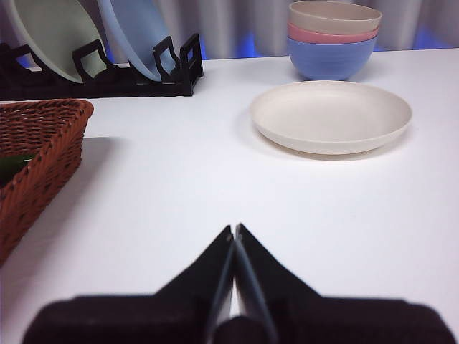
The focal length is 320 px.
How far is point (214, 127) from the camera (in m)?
0.459
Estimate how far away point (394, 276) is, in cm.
23.8
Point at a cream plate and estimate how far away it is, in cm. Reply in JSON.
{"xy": [319, 117], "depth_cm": 45.2}
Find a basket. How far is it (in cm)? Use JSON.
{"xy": [45, 129], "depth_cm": 38.8}
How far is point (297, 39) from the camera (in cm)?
52.3
